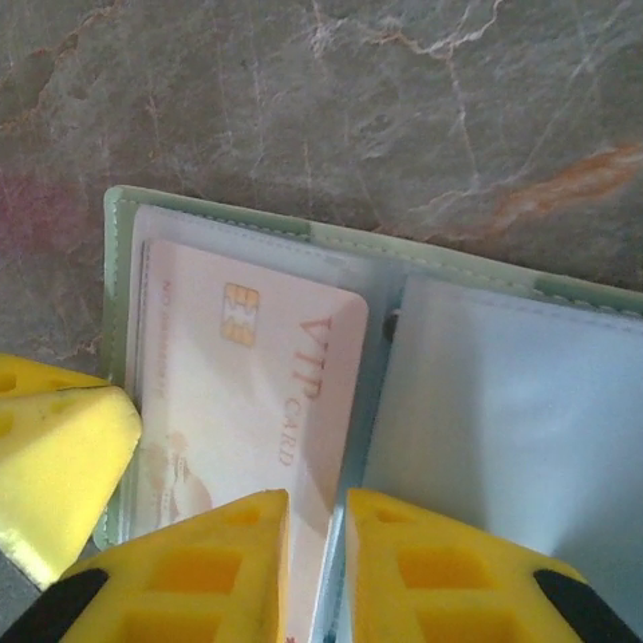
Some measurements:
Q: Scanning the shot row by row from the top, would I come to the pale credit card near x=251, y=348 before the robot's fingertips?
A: Yes.
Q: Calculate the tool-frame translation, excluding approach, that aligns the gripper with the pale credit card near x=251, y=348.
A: Needs 1.3 cm left and 2.5 cm up to point at the pale credit card near x=251, y=348.
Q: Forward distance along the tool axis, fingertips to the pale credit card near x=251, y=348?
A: The pale credit card near x=251, y=348 is 1.6 cm ahead.
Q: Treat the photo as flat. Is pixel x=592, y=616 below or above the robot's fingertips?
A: Pixel x=592, y=616 appears below the robot's fingertips in the photo.
